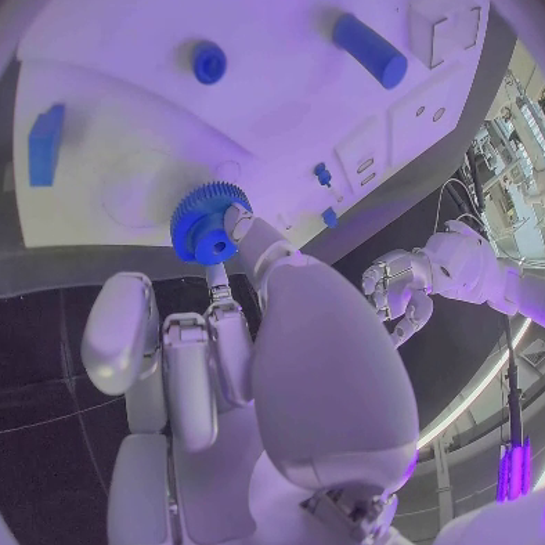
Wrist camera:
The surface at <252, 170> is how far from the surface at <266, 183>?

~0.024 metres

quick q: the surface at <332, 166> under 0.4 metres from the cam? Write 1 for yes and 0 for no.

1

What's the spatial distance between the surface at <210, 132> and the surface at <145, 130>?

~0.040 metres

I want to know how far the surface at <266, 183> is from the camera.

~0.171 metres

How far from the camera would you say the surface at <349, 212> is?

~0.336 metres

If you measured from the camera, would the surface at <118, 253> or the surface at <210, 132> be closer?

the surface at <210, 132>

Compute the depth of the surface at <145, 130> in camera coordinates.

~0.079 metres

